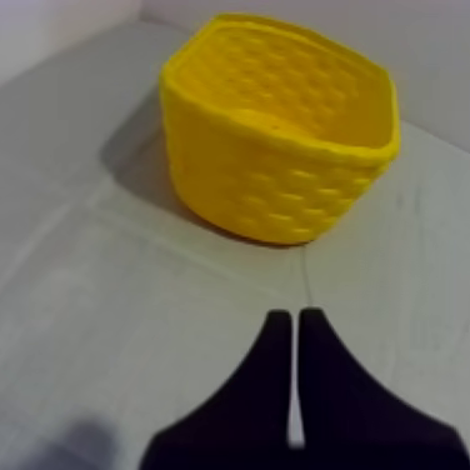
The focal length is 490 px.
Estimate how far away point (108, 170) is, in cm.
42.2
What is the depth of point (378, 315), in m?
0.393
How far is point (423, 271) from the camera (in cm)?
45.2
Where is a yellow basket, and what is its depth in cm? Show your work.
Position in the image: (260, 166)
Edges: (161, 77), (372, 182)
Size in pixels = sqrt((372 - 161)**2 + (182 - 77)**2) = 236 px
True size ~ 17.6 cm
Distance = focal length * true size / size in pixels = 490 * 17.6 / 236 = 36.5 cm
